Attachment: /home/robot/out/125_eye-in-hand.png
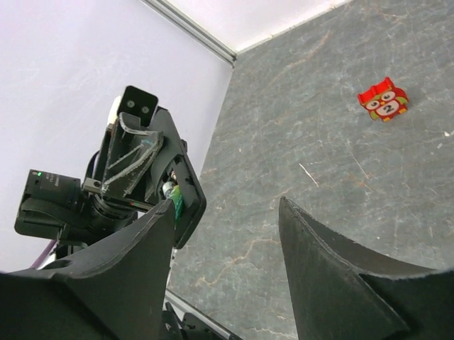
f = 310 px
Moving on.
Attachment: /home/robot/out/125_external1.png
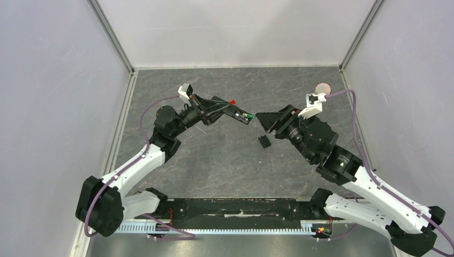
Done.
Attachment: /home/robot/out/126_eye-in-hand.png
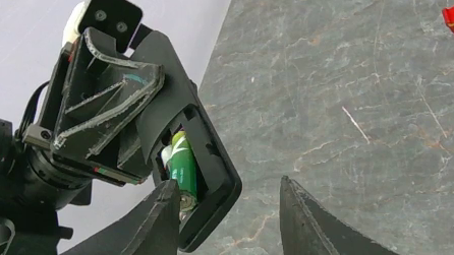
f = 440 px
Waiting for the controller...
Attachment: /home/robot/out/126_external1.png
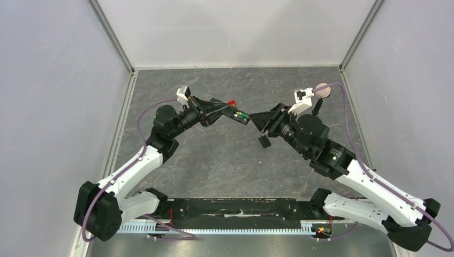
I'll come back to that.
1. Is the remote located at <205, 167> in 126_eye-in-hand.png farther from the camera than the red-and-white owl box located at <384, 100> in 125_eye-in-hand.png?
No.
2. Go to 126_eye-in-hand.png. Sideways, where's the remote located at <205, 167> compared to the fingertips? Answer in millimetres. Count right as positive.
-9
